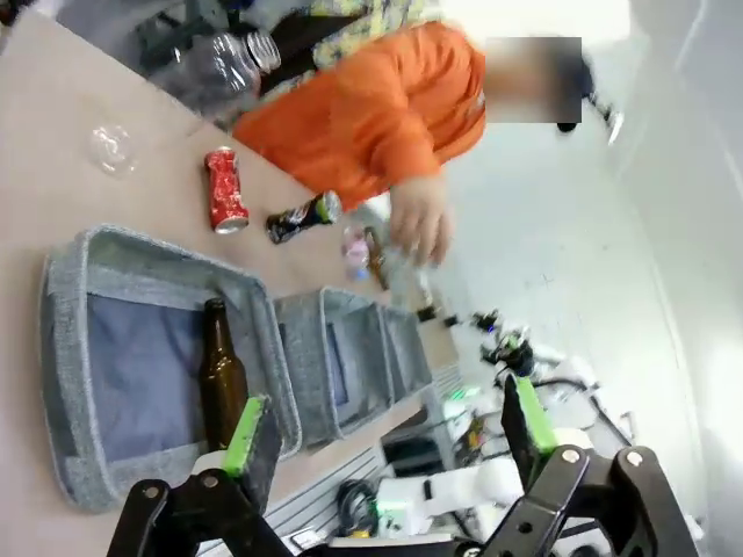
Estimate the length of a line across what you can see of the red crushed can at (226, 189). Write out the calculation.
Real size ≈ 5.2 cm
Opposite edges: (206, 193), (241, 187)
Size in pixels = √((241 − 206)² + (193 − 187)²) = 36 px
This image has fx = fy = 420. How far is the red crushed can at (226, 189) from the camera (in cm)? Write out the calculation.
Depth = focal length × real size ÷ size in pixels = 420 × 5.2 ÷ 36 = 60.7 cm
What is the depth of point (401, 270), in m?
2.31
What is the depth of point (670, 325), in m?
2.78
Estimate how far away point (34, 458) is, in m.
0.23
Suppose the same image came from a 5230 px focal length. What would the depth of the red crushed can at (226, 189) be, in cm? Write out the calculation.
Depth = focal length × real size ÷ size in pixels = 5230 × 5.2 ÷ 36 = 755.4 cm
